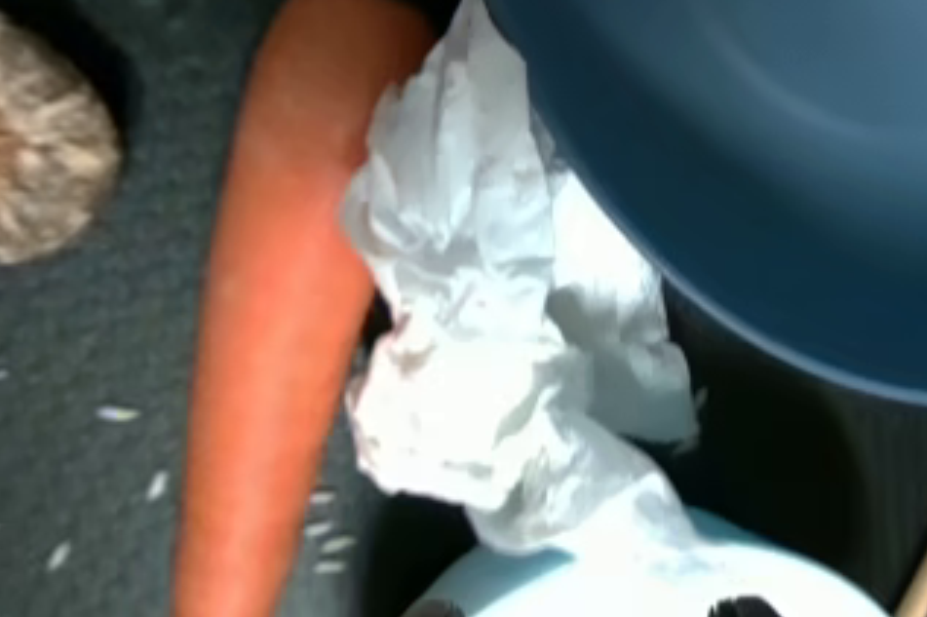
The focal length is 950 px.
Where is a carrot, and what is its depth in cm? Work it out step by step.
Location: (346, 42)
Edges: (199, 326), (350, 361)
Size in pixels = √((350 - 199)² + (361 - 326)²) = 155 px
Physical size ≈ 2.5 cm
Depth = focal length × physical size / size in pixels = 950 × 2.5 / 155 = 15.3 cm
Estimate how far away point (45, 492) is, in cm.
17.8
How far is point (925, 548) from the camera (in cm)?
23.3
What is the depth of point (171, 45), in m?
0.17
